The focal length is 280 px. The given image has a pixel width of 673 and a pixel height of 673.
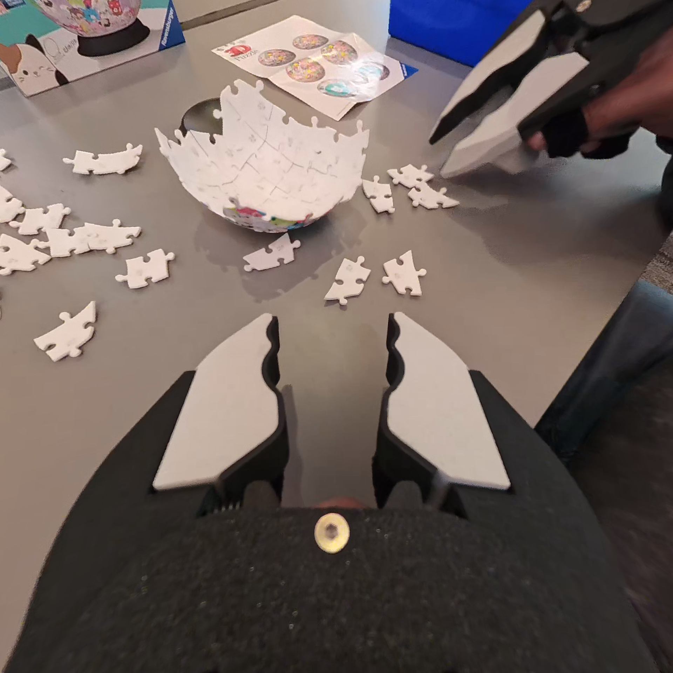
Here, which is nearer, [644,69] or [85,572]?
[85,572]

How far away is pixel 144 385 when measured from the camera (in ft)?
0.569

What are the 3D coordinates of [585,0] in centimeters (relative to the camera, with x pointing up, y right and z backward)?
(19.8, 14.7, -16.7)

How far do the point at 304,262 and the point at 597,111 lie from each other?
0.729 feet

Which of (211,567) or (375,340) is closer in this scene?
(211,567)

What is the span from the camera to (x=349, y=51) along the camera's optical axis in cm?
35.4

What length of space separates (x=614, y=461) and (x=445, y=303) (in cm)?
17.7

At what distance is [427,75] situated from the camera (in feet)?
1.107

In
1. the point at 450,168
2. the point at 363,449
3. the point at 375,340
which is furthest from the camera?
the point at 450,168

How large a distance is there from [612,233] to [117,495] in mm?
351

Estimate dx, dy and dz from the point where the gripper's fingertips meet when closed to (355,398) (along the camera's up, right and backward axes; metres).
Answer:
(-0.048, 0.013, -0.031)

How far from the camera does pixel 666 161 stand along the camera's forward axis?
0.280 m

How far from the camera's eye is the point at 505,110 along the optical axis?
0.191 m

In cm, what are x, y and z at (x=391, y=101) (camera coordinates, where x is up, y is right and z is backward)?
(26.1, 6.1, -31.3)

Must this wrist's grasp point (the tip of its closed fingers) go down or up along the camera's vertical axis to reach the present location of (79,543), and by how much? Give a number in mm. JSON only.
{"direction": "down", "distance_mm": 47}

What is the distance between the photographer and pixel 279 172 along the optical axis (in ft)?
0.782

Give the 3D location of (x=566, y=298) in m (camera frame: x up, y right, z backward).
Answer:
(0.028, 0.171, -0.209)

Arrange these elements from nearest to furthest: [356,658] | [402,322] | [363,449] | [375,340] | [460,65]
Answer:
[356,658] < [402,322] < [363,449] < [375,340] < [460,65]

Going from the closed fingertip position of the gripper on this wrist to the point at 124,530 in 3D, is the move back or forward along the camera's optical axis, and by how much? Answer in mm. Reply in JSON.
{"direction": "back", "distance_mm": 90}

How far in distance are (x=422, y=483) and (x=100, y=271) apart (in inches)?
9.96

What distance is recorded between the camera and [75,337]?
183 mm

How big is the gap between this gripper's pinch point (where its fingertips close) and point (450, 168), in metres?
0.172

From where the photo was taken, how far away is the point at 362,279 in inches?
8.22

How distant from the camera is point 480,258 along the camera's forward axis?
0.730ft

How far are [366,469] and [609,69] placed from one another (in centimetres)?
25.5

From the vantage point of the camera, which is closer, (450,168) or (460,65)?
(450,168)

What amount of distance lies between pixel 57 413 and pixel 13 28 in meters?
0.372
